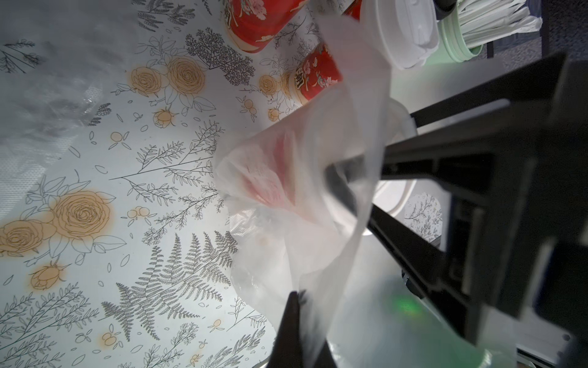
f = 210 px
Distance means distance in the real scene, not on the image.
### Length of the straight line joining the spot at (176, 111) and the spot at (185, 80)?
About 3.8 centimeters

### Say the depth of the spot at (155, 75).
About 23.2 centimeters

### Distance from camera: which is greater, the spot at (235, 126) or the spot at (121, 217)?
The spot at (235, 126)

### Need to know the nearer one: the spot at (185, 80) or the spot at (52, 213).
The spot at (52, 213)

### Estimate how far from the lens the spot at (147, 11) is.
About 22.7 centimeters

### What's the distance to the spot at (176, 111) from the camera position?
About 24.3 centimeters

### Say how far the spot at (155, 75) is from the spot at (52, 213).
About 16.1 centimeters

